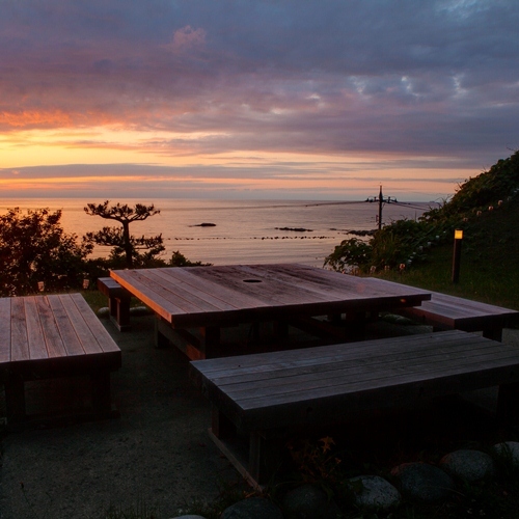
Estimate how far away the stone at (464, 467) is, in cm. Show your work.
Endpoints: (440, 465), (494, 465)
Real span ≈ 29.7 cm
Span in pixels = 494 - 440 = 54 px
Focal length ≈ 510 px
Distance = focal length * real span / span in pixels = 510 * 29.7 / 54 = 280.5 cm
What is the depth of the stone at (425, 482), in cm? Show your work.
Endpoints: (391, 471), (451, 491)
Real span ≈ 33.4 cm
Span in pixels = sqrt((451 - 391)^2 + (491 - 471)^2) = 63 px
Distance = focal length * real span / span in pixels = 510 * 33.4 / 63 = 270.4 cm
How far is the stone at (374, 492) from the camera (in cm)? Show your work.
Endpoints: (350, 489), (400, 494)
Real span ≈ 25.1 cm
Span in pixels = sqrt((400 - 350)^2 + (494 - 489)^2) = 50 px
Distance = focal length * real span / span in pixels = 510 * 25.1 / 50 = 256.0 cm
